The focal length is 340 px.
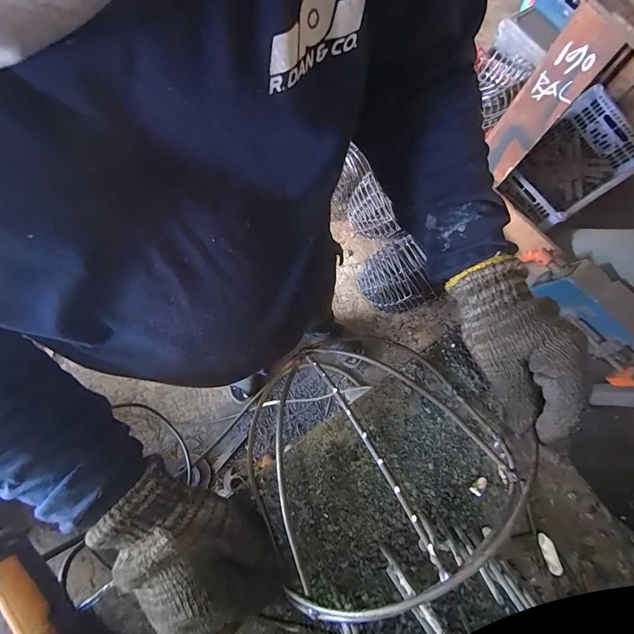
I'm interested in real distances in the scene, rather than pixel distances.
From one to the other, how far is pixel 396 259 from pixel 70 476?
3.503ft

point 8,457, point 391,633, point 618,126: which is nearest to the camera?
point 8,457

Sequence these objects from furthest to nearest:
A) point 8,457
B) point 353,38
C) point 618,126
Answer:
point 618,126, point 8,457, point 353,38

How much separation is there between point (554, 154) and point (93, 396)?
1.545 metres

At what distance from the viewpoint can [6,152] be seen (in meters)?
0.131

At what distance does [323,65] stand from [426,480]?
1.149 ft

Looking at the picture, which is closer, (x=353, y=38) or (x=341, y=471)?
(x=353, y=38)

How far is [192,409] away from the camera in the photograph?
119.8cm

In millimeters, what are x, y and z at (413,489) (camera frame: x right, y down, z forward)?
(95, 170, 339)

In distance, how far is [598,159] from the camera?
125.5cm

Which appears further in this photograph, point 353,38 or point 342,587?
point 342,587

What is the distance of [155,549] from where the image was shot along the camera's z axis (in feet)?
0.839

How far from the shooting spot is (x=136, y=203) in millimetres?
179

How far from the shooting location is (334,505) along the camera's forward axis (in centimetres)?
33.7

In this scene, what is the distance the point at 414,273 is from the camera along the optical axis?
3.827ft

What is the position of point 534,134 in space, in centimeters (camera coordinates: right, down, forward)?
(57.6, -48.3, 90.9)

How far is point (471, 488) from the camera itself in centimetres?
33.7

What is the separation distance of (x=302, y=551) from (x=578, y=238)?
4.109 ft

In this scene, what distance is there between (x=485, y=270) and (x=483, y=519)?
9.57 inches

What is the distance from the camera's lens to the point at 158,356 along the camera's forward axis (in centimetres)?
26.3

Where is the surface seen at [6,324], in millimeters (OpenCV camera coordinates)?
(-176, 4, 194)

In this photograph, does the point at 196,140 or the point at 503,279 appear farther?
the point at 503,279
